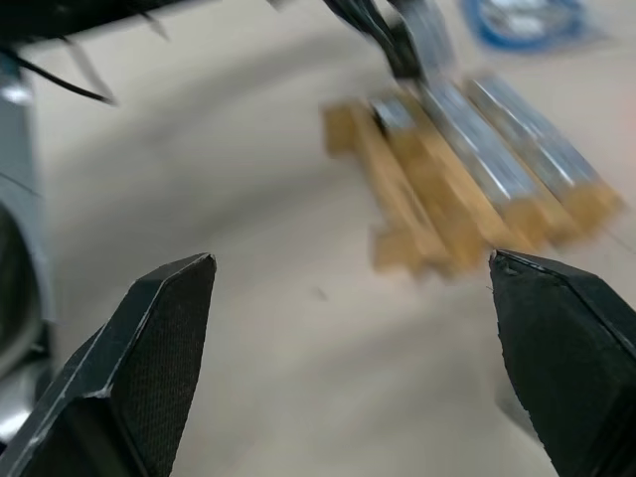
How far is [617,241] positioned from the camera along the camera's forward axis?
274 mm

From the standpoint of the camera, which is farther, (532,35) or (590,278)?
(532,35)

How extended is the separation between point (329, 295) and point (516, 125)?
19.1 cm

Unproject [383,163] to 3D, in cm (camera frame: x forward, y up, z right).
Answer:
(30.2, 5.5, 5.2)

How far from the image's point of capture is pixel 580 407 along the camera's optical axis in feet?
0.213

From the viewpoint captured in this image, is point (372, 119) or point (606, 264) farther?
point (372, 119)

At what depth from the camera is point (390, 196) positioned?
283mm

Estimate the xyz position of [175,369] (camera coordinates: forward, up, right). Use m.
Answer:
(0.072, -0.025, -0.026)

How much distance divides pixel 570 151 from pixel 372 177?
140 mm

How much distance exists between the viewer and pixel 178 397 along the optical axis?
0.074 meters

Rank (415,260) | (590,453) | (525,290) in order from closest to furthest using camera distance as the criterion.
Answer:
(590,453) < (525,290) < (415,260)

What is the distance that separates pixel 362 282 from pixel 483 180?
0.109 metres

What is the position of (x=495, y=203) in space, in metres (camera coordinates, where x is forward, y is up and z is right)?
(0.261, 0.021, 0.120)

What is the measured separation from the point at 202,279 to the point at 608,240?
297 mm

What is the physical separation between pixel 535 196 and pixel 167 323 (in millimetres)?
257

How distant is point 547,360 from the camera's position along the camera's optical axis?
74 millimetres

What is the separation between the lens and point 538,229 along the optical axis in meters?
0.252

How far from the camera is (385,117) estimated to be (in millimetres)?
322

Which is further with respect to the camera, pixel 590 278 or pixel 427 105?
pixel 427 105

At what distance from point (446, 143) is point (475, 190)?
52mm

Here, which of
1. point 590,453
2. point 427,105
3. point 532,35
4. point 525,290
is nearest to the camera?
point 590,453

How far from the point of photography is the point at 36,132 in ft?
1.388

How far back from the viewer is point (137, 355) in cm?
6.1
